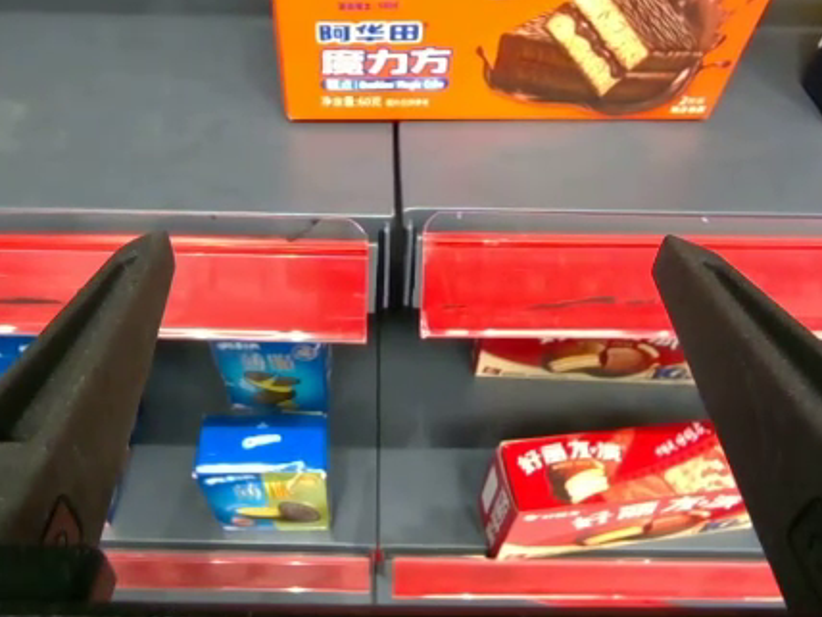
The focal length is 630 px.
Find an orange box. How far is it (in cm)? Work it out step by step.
Position in the image: (450, 22)
Edge pixels: (277, 24), (755, 24)
Apparent size = 755 - 277 = 478 px
Physical size ≈ 17.9 cm
Distance from the camera = focal length × physical size / apparent size = 630 × 17.9 / 478 = 23.6 cm
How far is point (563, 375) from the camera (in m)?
0.65
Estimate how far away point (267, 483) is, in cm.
48.3
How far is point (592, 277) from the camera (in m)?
0.24
